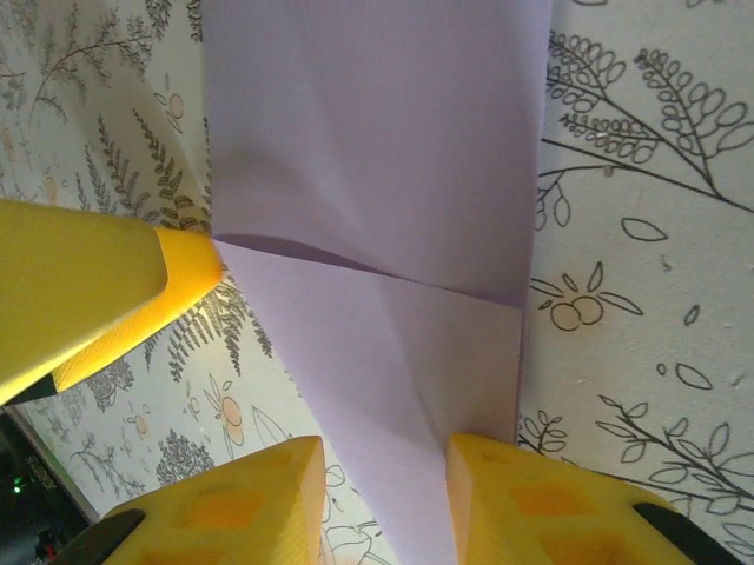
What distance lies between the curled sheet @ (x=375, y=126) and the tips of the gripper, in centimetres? approx. 6.9 centimetres
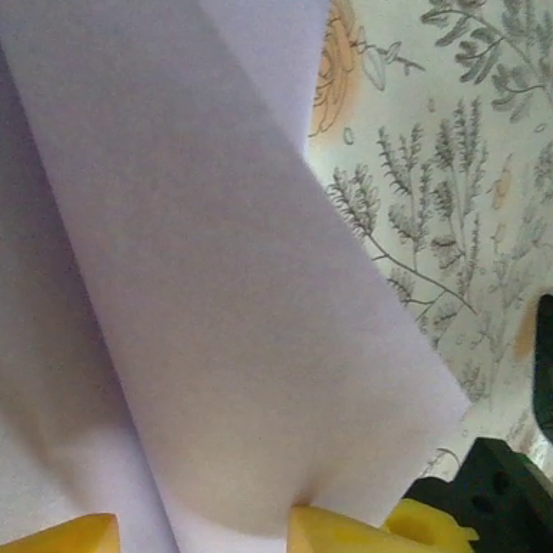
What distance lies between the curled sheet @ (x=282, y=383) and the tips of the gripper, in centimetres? approx. 2.9 centimetres
